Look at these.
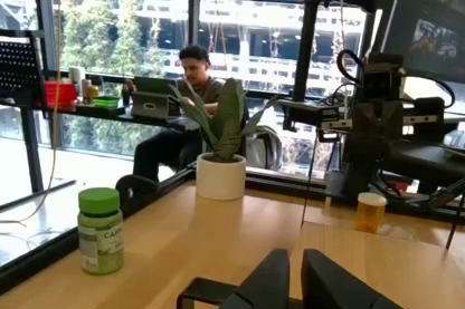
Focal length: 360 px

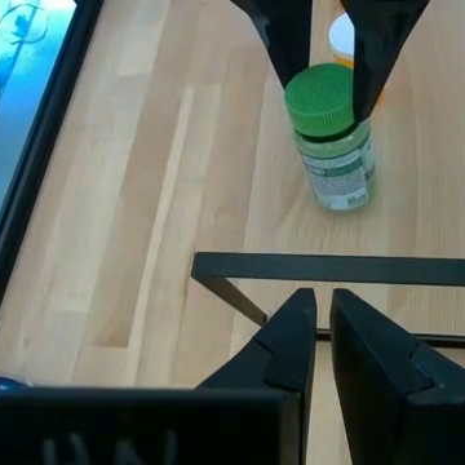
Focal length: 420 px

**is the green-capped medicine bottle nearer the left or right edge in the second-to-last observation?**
left

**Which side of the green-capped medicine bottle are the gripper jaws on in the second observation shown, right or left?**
left

